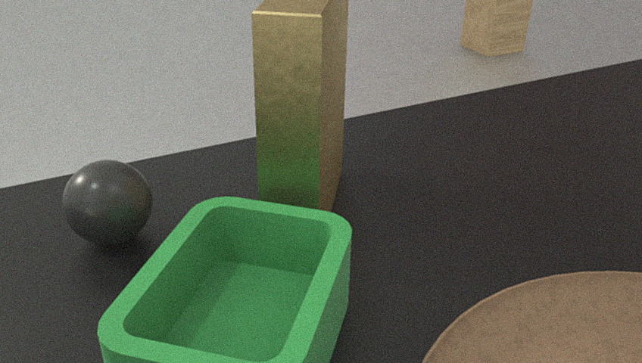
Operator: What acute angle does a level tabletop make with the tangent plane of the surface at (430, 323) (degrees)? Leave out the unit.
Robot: 0
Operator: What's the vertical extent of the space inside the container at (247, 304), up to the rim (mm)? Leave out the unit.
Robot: 29
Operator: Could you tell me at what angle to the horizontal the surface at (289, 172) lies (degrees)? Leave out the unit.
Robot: 90
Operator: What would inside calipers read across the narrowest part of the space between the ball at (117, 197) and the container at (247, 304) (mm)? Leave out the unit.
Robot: 34
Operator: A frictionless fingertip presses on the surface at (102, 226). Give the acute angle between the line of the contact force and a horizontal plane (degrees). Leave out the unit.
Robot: 1
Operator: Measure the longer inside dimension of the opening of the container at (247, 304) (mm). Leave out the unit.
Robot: 78
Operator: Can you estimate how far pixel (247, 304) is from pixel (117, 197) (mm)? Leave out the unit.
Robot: 77
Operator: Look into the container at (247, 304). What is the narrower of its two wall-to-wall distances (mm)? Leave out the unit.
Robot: 53
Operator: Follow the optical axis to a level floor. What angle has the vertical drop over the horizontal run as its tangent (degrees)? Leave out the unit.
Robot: 30
